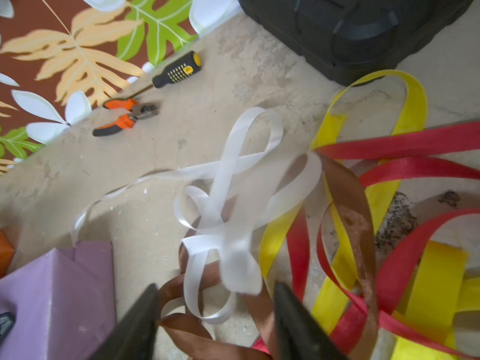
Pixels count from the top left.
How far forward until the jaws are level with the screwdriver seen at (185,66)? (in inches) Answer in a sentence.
The forward offset of the screwdriver seen at (185,66) from the gripper's fingertips along the gripper's axis is 11.2 in.
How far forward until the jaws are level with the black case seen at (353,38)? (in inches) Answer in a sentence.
The forward offset of the black case seen at (353,38) from the gripper's fingertips along the gripper's axis is 5.1 in.
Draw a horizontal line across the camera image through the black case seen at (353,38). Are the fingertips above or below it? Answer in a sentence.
The fingertips appear below the black case seen at (353,38) in the camera image.
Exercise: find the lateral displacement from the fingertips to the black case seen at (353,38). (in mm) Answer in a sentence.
Relative to the jaws, the side-to-side position of the black case seen at (353,38) is 109 mm right.
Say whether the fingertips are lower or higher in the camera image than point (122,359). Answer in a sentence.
The fingertips are higher in the camera image.
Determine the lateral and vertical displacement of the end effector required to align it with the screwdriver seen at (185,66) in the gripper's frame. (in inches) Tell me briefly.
The gripper should go 1.9 in left and 3.7 in up.
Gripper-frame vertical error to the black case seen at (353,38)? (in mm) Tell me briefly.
Shift 110 mm up.
